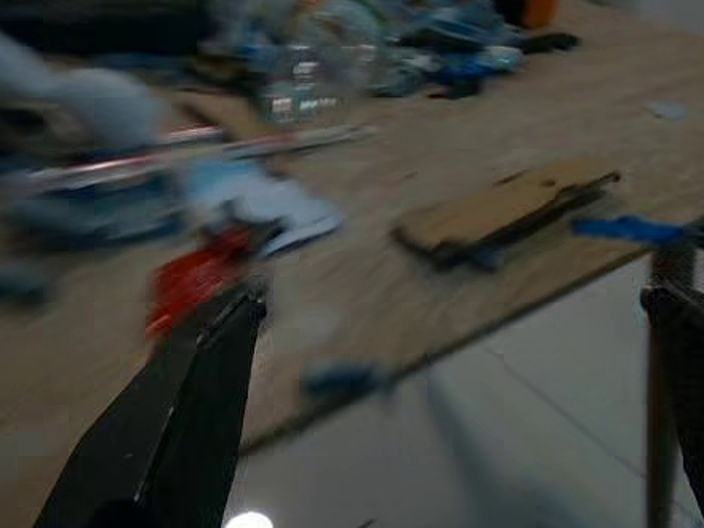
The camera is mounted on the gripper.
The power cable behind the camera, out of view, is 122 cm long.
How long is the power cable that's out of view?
122 cm
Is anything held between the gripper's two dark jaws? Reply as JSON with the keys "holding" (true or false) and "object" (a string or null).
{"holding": false, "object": null}
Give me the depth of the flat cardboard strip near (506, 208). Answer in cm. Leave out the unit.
33.9
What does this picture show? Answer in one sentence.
A motion-blurred view between two dark gripper jaws of a cluttered wooden-coloured tabletop, with a flat tan piece, red and blue items and a clear rounded object, beside a pale tiled floor.
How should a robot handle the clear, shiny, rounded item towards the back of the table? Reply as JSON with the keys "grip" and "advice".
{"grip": "gentle", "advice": "Approach slowly and squeeze lightly, as it may be fragile or slippery and other items are crowded around it."}
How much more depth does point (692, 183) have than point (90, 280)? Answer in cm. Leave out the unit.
9.1
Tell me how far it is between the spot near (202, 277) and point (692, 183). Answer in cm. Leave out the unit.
29.8
